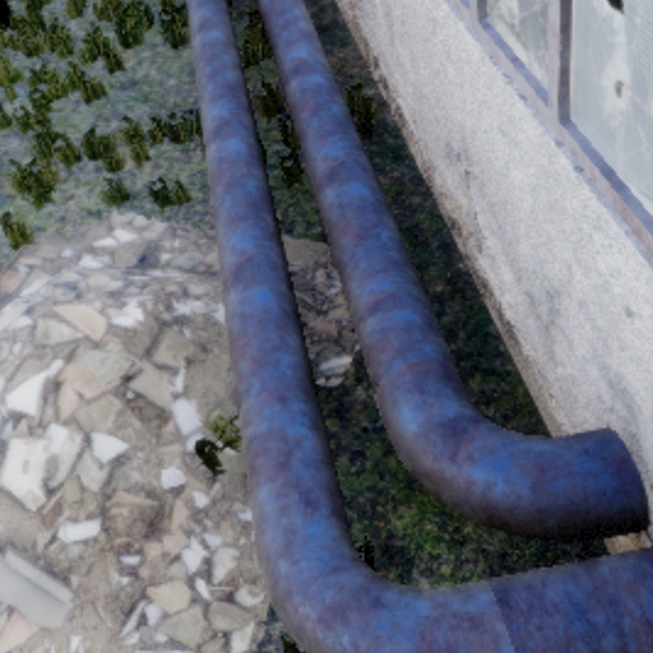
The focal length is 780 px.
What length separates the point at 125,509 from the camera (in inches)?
236

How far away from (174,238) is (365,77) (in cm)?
363

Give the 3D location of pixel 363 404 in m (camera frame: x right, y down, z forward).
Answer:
(0.27, 0.63, 6.79)

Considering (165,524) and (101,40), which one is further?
(101,40)

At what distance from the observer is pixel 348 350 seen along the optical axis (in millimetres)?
7188

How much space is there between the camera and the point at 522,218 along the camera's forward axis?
5410mm

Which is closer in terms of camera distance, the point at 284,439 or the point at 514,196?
the point at 284,439

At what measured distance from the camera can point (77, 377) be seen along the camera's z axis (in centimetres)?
624

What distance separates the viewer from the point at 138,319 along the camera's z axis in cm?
672

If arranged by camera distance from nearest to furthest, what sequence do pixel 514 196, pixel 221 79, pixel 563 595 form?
pixel 563 595 < pixel 514 196 < pixel 221 79

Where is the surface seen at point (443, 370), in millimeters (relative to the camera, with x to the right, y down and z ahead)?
(731, 260, 5334)

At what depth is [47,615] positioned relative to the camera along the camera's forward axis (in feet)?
18.5

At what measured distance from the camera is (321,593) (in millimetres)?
4402

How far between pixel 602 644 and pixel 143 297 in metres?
4.51

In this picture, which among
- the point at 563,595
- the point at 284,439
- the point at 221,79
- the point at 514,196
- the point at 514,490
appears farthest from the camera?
the point at 221,79

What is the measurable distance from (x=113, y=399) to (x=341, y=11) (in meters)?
7.95

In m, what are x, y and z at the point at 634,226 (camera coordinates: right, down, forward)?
(1.38, -0.48, 3.80)

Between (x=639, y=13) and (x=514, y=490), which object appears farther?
(x=639, y=13)

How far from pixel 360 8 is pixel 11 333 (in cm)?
605

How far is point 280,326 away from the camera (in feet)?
19.1

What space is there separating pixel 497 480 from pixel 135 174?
670cm

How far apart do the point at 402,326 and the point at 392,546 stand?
161 cm

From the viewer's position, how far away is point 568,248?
467cm
